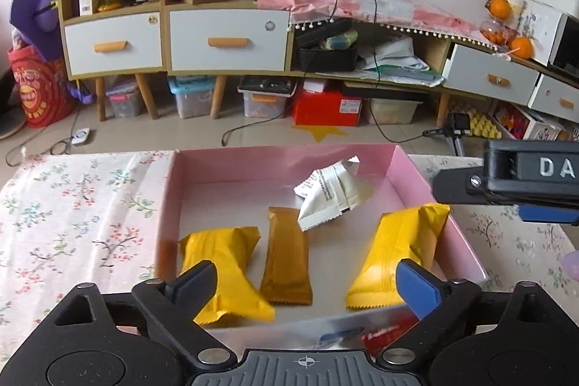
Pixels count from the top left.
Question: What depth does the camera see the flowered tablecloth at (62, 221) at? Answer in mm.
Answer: 266 mm

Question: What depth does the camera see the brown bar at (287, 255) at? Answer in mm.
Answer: 260 mm

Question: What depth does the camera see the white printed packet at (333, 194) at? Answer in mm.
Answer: 282 mm

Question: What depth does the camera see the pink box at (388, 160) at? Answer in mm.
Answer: 370 mm

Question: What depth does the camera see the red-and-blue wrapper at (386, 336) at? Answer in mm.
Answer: 191 mm

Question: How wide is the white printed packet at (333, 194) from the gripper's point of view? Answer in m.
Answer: 0.06 m

